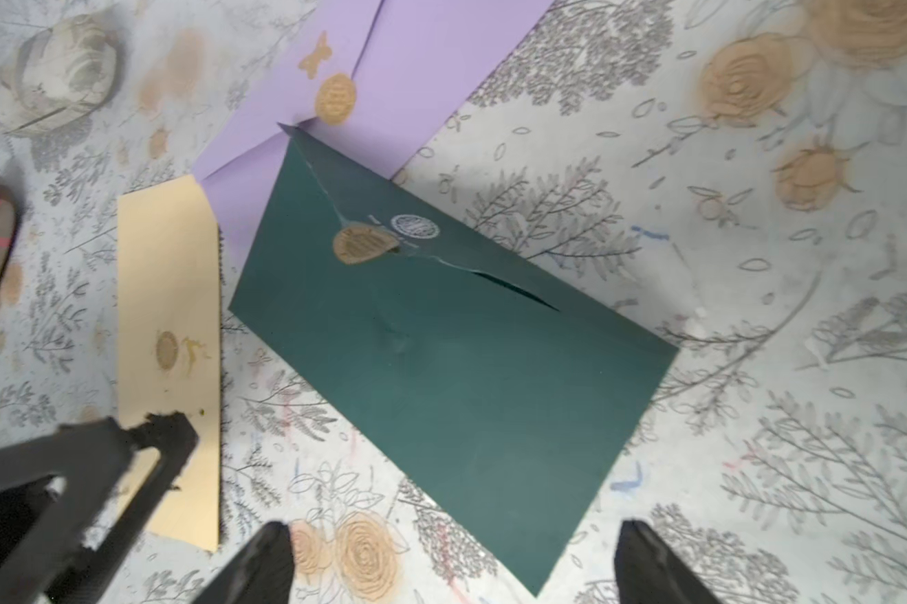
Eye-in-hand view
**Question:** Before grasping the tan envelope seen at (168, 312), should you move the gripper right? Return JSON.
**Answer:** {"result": false}

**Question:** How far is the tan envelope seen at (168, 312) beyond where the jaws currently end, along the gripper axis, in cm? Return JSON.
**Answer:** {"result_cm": 20.4}

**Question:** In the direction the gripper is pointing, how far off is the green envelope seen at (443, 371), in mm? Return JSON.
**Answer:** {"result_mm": 110}

